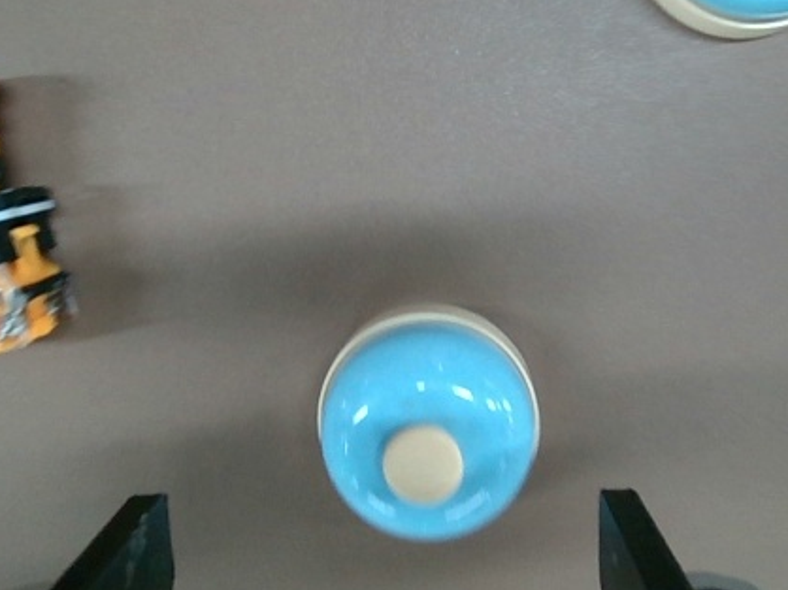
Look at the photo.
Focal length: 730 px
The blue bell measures 59 millimetres across.
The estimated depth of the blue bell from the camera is 182 millimetres.
